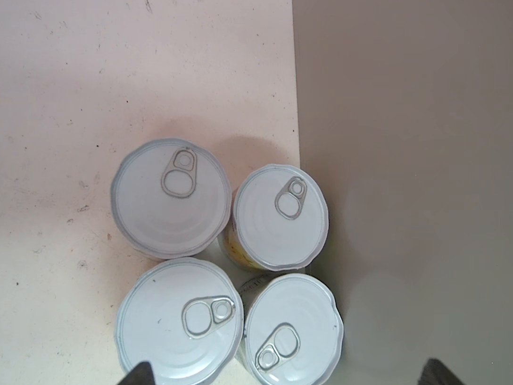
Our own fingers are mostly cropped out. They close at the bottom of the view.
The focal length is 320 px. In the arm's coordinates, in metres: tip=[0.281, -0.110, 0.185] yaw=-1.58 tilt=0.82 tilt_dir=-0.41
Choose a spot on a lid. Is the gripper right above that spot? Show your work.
Lid: at (180, 309)
Where the gripper would land: (210, 339)
Offset right in the picture ≈ -0.019 m
Offset up in the picture ≈ 0.018 m
Picture right, in the arm's axes = (cos(yaw), sin(yaw)) = (cos(-1.58), sin(-1.58)) = (-0.009, -1.000)
Picture up, in the arm's axes = (-sin(yaw), cos(yaw)) = (1.000, -0.009)
Move = offset right × picture right + offset up × picture up = -0.019 × (-0.009, -1.000) + 0.018 × (1.000, -0.009) = (0.018, 0.019) m
New position = tip + move = (0.281, -0.110) + (0.018, 0.019) = (0.299, -0.091) m
Distance to move = √(0.018² + 0.019²) = 0.026 m
Lined up (within 0.02 m)? 0.026 ≥ 0.02, so no
